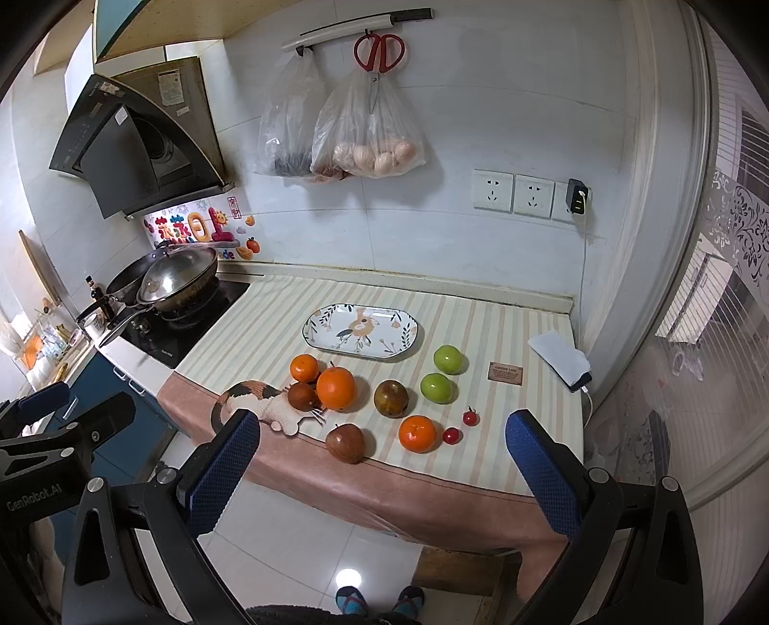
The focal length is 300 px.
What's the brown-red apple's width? Around 0.066 m
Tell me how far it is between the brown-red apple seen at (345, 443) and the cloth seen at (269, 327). Around 0.445 m
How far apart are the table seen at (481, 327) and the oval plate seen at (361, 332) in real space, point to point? Around 0.289 m
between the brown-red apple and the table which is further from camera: The table
